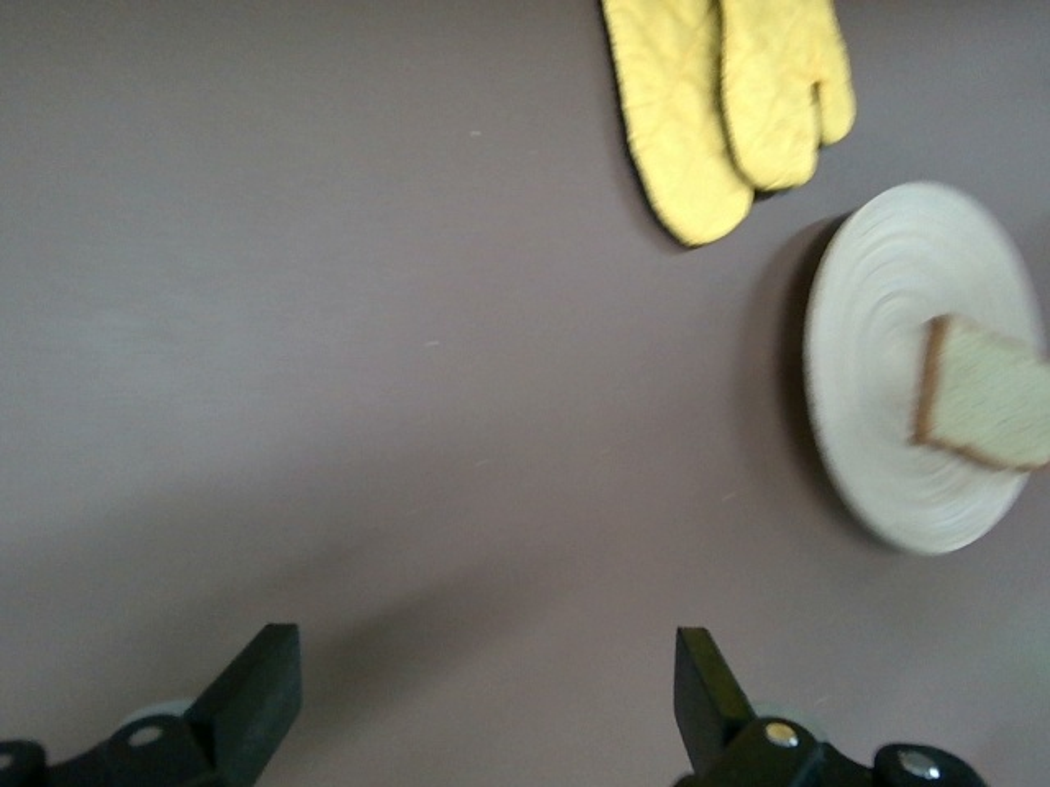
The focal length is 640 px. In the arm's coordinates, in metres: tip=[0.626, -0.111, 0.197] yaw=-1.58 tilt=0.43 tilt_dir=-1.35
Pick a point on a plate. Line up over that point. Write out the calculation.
Plate: pixel (870, 445)
Spot straight below the gripper: (363, 520)
Gap right in the picture ≈ 0.399 m
Gap up in the picture ≈ 0.024 m
Picture right, in the arm's axes = (cos(yaw), sin(yaw)) = (cos(-1.58), sin(-1.58)) = (-0.009, -1.000)
Picture up, in the arm's axes = (-sin(yaw), cos(yaw)) = (1.000, -0.009)
Move = gap right · picture right + gap up · picture up = 0.399 · (-0.009, -1.000) + 0.024 · (1.000, -0.009) = (0.020, -0.399) m
New position = tip + move = (0.626, -0.111) + (0.020, -0.399) = (0.646, -0.510) m
Distance to move = √(0.020² + (-0.399)²) = 0.400 m
Lined up to begin with (within 0.02 m)? 0.400 ≥ 0.02, so no
